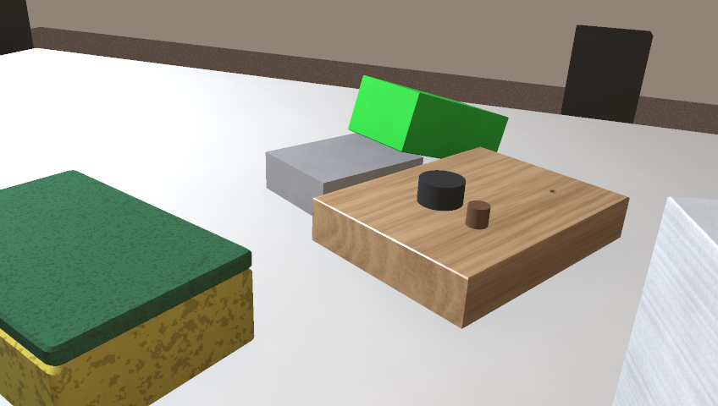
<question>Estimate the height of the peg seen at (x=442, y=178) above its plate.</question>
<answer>1 cm</answer>
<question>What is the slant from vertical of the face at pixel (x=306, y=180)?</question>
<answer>0 deg</answer>
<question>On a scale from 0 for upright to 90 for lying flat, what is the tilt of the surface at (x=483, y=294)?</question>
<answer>0 deg</answer>
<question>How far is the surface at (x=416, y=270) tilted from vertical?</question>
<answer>0 deg</answer>
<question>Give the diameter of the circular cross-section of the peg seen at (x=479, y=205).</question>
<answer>1 cm</answer>
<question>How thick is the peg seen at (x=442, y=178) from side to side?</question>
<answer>2 cm</answer>
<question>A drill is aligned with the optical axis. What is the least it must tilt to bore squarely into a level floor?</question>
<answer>66 deg</answer>
